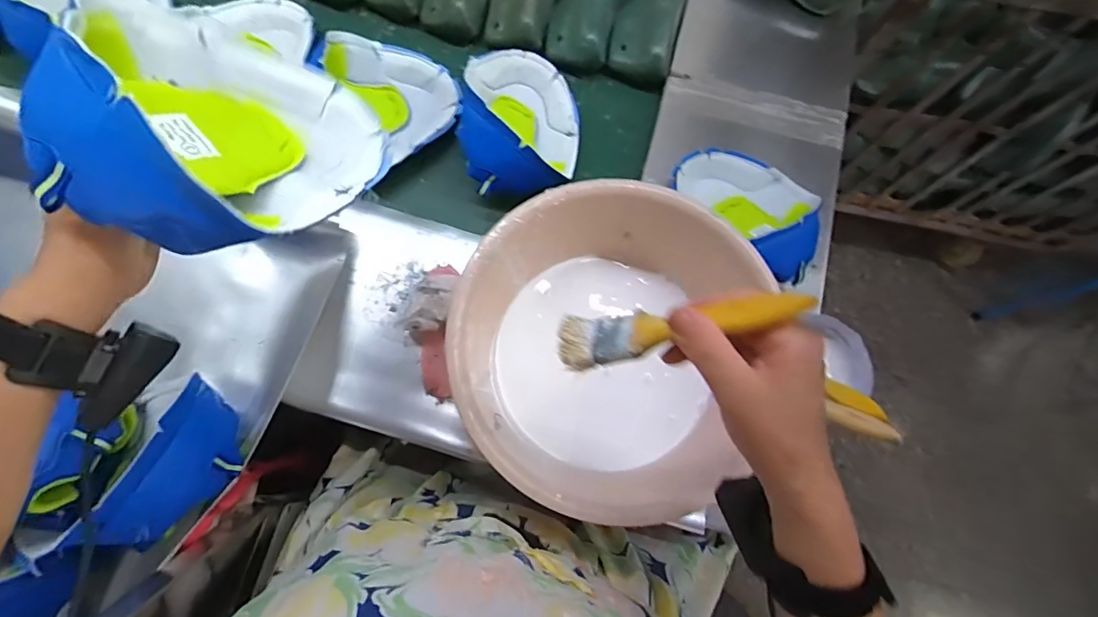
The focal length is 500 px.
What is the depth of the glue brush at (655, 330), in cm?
30.8
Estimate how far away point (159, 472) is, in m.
0.383
